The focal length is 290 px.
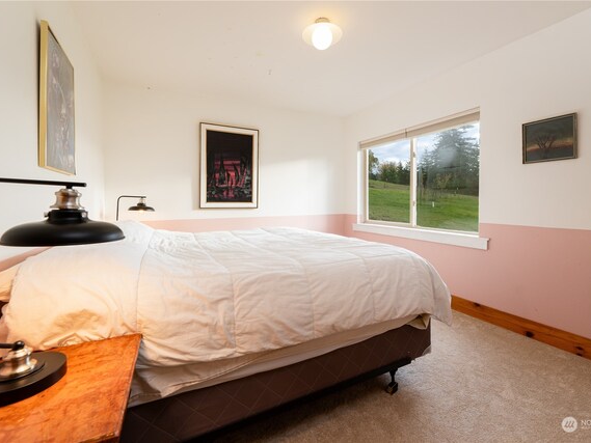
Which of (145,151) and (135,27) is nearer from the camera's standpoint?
(135,27)

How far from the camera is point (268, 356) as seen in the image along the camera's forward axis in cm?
127

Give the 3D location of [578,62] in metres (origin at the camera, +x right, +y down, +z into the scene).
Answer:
(2.07, -1.16, 2.04)

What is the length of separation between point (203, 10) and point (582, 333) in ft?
11.8

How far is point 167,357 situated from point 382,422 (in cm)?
112

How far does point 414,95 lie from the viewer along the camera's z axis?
11.0 ft

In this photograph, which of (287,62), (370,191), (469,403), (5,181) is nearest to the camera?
(5,181)

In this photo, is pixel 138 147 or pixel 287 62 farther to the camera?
pixel 138 147

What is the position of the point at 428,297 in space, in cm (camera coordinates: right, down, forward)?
(76, 43, 162)

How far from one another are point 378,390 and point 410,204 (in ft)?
8.03

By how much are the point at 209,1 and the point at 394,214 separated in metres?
3.07

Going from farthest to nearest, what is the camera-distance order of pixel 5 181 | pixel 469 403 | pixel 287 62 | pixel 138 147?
pixel 138 147
pixel 287 62
pixel 469 403
pixel 5 181

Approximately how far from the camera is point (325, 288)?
1367mm

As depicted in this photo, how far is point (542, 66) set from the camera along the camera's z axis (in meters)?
2.23

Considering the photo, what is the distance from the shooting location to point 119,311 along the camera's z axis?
101cm

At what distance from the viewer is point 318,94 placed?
3.64 m

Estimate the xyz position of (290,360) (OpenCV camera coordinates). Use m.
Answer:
(-0.02, 0.64, 1.34)

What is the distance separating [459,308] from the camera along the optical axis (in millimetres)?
2910

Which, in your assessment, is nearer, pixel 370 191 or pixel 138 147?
pixel 138 147

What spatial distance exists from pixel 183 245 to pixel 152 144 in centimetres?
200

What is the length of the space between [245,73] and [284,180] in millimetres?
1562

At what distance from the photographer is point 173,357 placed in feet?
3.42

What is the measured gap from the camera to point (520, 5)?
195 cm
